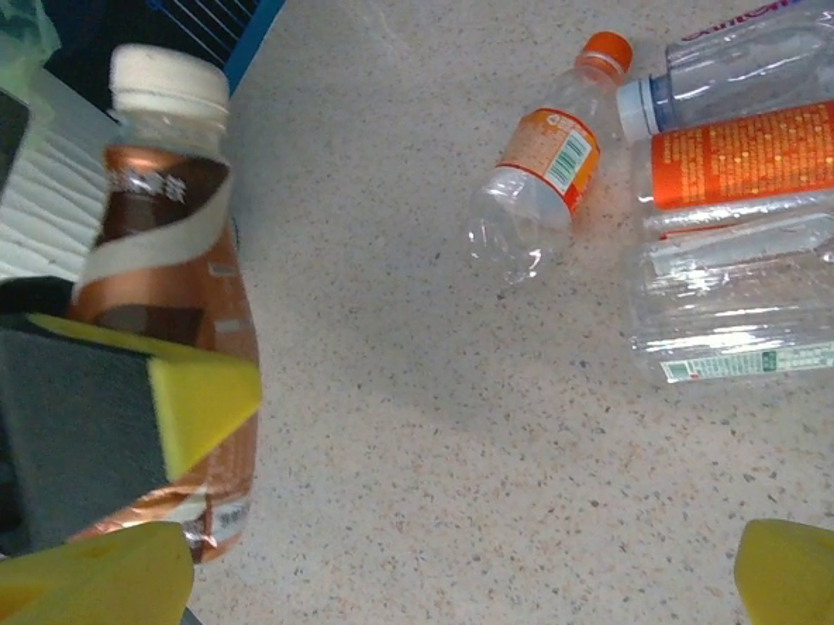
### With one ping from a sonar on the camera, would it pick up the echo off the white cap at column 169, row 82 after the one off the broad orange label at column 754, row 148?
No.

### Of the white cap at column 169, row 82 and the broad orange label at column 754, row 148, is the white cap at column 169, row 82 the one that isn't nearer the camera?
No.

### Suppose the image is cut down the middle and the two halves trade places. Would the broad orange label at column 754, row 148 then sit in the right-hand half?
No.

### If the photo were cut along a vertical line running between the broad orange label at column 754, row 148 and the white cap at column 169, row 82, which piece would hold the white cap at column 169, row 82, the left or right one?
Left.

